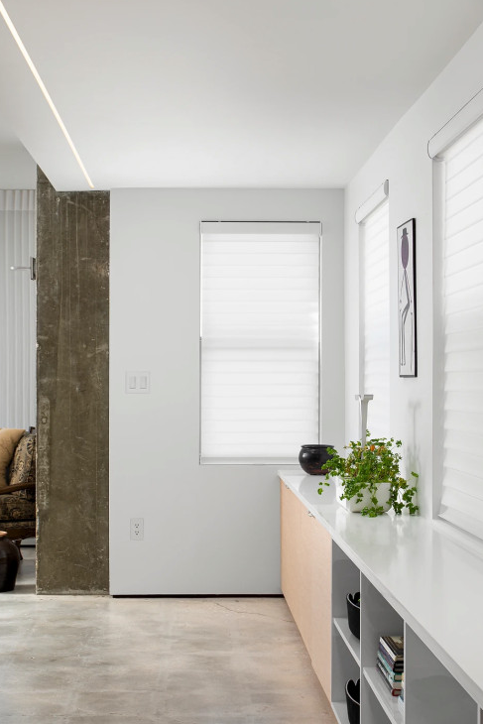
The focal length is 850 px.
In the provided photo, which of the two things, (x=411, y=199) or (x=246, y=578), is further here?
(x=246, y=578)

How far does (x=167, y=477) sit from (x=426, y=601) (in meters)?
3.14

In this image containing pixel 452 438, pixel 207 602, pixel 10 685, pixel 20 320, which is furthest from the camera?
pixel 20 320

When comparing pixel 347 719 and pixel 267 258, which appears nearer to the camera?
pixel 347 719

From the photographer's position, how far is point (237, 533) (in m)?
5.14

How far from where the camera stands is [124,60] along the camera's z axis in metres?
2.99

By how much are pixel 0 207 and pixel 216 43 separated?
429cm

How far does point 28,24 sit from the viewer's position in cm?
266

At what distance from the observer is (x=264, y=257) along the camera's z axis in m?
5.18

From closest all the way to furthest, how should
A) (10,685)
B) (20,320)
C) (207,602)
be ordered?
(10,685)
(207,602)
(20,320)

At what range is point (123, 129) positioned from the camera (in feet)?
12.6

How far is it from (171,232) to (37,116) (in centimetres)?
161

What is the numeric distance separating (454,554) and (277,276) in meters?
2.78

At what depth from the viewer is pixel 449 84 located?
3.05 m

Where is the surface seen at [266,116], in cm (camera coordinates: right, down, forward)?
(11, -107, 370)

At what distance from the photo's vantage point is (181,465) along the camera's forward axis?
5109mm

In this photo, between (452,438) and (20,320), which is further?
(20,320)

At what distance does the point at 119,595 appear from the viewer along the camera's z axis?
512cm

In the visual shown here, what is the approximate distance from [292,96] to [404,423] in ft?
4.77

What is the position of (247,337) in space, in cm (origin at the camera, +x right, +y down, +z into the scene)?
(4, -15, 519)

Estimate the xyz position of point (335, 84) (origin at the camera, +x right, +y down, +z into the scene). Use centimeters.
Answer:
(37, -108, 329)

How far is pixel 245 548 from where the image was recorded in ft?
16.8

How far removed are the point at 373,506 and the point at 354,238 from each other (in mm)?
1909
